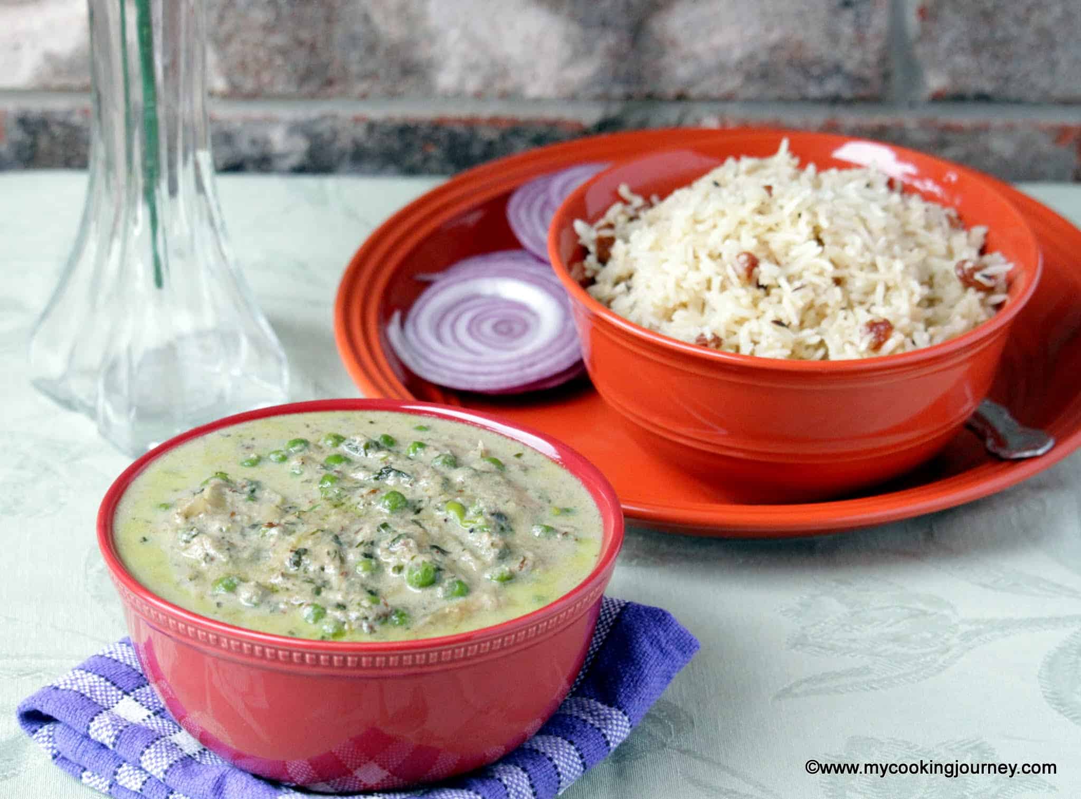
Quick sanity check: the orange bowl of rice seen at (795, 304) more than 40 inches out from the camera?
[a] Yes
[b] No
[b]
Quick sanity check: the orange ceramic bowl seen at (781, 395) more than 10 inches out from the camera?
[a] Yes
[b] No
[a]
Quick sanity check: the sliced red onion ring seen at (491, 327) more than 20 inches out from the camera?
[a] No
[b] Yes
[b]
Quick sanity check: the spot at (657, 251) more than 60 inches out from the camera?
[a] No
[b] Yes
[a]
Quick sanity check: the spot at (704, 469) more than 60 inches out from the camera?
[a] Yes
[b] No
[b]
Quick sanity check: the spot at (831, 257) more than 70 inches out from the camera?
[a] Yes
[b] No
[b]
